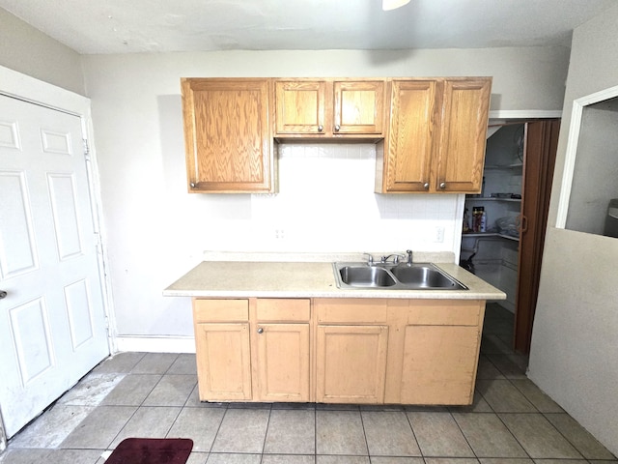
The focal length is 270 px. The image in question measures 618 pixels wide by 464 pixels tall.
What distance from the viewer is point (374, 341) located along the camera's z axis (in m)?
1.71

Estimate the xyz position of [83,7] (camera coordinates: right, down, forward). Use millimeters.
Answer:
(-1301, -1295, 1581)

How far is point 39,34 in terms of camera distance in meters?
1.81

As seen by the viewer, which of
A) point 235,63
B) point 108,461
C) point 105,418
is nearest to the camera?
point 108,461

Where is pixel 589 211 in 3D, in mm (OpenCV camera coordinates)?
(1847, -137, 1805)

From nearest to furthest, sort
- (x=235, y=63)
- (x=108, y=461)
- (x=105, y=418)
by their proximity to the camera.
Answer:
(x=108, y=461), (x=105, y=418), (x=235, y=63)

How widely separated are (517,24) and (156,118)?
2.60 m

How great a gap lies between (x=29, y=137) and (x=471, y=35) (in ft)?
9.76

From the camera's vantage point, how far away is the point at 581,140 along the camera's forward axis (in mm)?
1782

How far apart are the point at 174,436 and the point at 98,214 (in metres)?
1.77

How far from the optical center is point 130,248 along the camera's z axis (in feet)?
7.69

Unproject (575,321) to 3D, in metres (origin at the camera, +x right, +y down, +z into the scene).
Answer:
(1.70, 0.57, 1.75)

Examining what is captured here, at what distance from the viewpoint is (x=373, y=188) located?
2.21 meters

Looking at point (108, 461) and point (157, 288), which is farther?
point (157, 288)

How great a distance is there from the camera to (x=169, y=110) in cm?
217

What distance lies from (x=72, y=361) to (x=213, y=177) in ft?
5.78

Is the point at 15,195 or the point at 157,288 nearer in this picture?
the point at 15,195

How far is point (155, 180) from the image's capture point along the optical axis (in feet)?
7.41

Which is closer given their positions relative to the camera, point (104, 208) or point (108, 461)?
point (108, 461)

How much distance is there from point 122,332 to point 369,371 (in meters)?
2.19

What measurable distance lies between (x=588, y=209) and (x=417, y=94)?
1361 mm

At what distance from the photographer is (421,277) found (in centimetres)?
217

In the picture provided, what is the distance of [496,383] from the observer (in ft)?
6.88
